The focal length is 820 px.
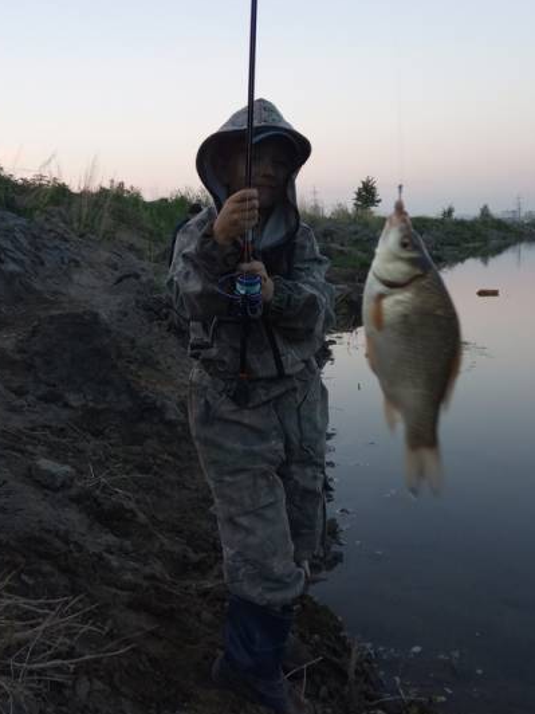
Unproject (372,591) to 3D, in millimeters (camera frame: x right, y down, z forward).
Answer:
(656, 1467, 5219)

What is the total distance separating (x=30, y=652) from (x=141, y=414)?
363 centimetres

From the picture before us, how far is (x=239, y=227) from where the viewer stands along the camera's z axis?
10.2 ft

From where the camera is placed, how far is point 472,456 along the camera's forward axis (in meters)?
7.83

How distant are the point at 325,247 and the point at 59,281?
8571 mm

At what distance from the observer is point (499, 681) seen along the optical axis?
4302mm

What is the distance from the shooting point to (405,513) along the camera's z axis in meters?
6.51

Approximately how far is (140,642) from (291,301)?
5.14ft

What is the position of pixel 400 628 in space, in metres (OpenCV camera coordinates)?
(0.76, 1.55, 4.77)

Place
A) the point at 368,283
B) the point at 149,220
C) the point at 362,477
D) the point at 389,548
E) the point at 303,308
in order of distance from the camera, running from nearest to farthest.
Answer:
the point at 368,283 → the point at 303,308 → the point at 389,548 → the point at 362,477 → the point at 149,220

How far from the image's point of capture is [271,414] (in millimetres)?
3400

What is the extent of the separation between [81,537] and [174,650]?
88 cm

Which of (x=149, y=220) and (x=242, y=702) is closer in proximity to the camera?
(x=242, y=702)

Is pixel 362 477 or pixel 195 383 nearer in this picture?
pixel 195 383

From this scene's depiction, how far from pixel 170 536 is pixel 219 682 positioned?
157cm

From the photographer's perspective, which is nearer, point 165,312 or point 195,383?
point 195,383

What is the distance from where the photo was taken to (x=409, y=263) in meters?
2.46

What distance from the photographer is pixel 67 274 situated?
31.1 ft

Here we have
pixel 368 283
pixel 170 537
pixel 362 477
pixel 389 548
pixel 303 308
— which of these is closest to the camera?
pixel 368 283

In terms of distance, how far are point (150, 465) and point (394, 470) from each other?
262cm

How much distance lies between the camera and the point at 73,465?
5.22 metres

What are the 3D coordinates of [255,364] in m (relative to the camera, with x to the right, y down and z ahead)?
(-0.05, 0.03, 3.35)

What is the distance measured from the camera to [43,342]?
6.75 metres
